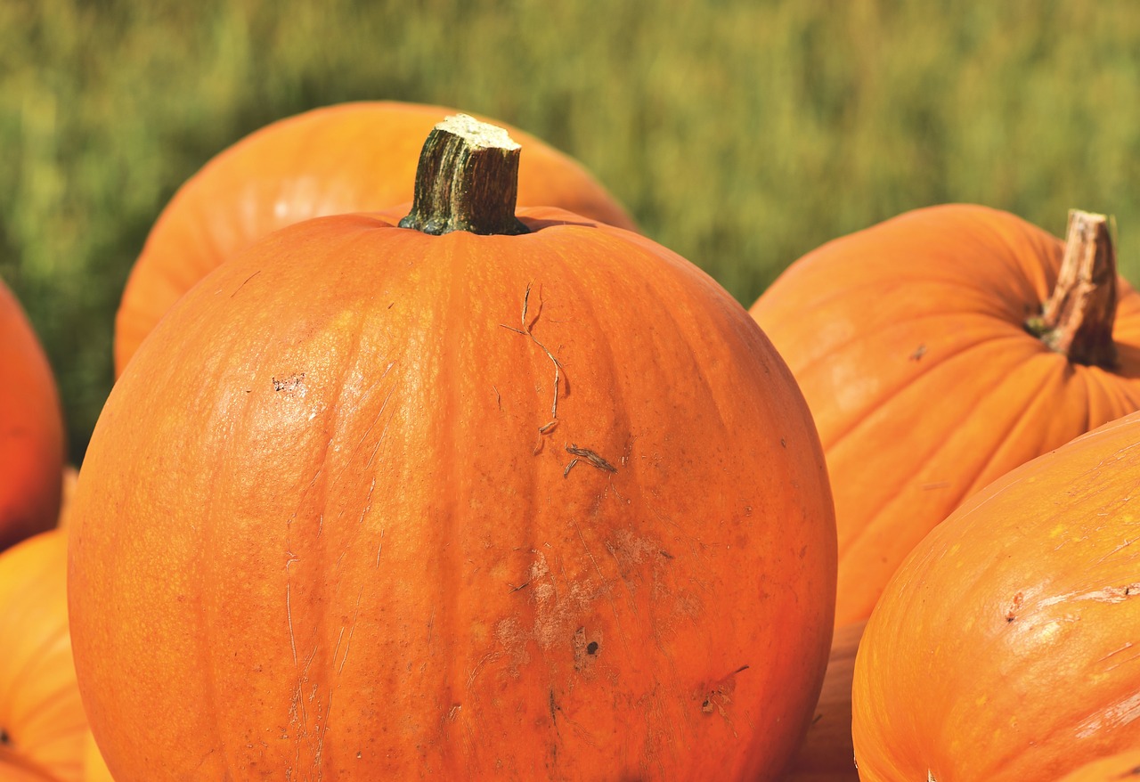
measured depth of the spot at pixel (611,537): 62 cm.
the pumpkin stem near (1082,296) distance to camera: 80 cm.
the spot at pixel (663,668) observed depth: 62 cm.
